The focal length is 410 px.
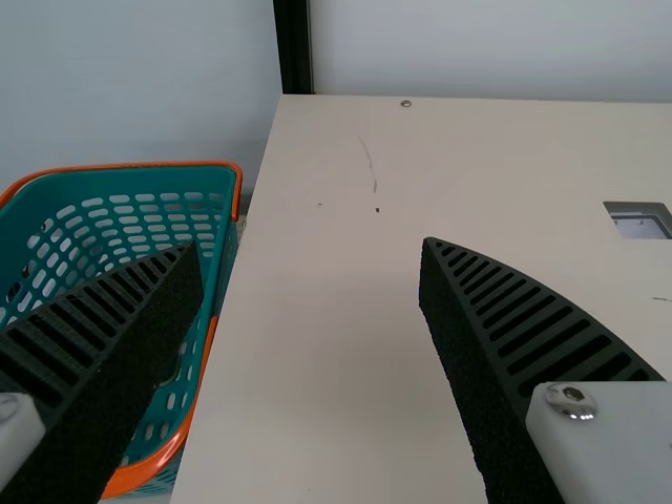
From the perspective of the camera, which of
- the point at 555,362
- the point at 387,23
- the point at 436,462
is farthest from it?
the point at 387,23

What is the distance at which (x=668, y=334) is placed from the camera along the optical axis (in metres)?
0.317

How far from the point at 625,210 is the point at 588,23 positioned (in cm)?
27.9

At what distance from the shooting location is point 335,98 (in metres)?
0.549

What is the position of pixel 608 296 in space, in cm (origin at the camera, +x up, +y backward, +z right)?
(-4.3, -34.0, 22.8)

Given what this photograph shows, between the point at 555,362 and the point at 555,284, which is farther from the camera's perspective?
the point at 555,284

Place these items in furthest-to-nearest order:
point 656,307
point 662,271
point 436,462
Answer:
point 662,271
point 656,307
point 436,462

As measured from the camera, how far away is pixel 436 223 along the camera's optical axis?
1.298 feet

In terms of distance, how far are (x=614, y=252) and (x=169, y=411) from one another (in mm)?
411

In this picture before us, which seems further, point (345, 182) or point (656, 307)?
point (345, 182)

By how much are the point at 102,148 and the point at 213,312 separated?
0.495 metres

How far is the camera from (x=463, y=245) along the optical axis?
37.6cm

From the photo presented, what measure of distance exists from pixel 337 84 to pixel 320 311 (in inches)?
15.13

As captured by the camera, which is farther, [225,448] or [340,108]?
[340,108]

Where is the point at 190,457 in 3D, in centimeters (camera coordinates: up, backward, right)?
(-13.6, -26.1, -9.4)

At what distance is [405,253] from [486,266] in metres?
0.263

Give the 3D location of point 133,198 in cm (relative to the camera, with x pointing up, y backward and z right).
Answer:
(6.4, -56.3, -28.0)

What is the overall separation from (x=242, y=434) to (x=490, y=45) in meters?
0.552

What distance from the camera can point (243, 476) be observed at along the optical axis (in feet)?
0.835

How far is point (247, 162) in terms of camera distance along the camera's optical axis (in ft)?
2.321

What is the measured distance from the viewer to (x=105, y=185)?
54.4cm

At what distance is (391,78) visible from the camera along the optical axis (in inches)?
22.92

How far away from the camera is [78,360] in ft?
0.274
